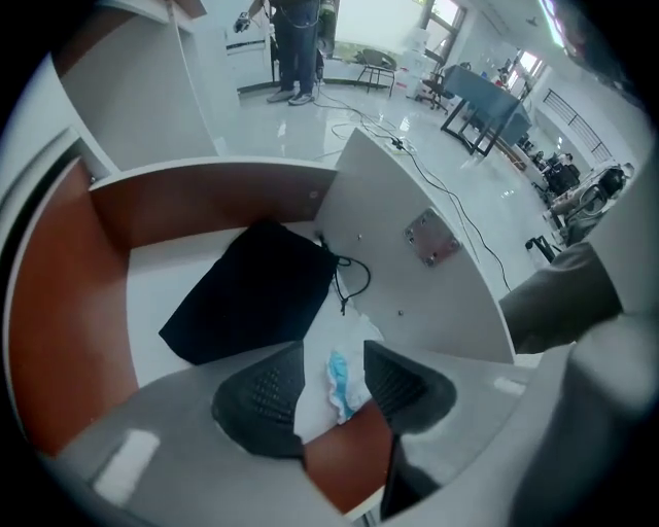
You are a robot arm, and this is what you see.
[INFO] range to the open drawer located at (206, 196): 124 mm
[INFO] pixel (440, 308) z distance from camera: 114 mm
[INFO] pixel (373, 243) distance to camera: 162 mm
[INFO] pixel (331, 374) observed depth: 127 mm
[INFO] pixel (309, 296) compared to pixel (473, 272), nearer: Pixel (473, 272)
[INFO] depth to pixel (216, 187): 123 mm
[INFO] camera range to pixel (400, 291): 145 mm
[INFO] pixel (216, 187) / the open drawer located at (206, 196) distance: 14 mm
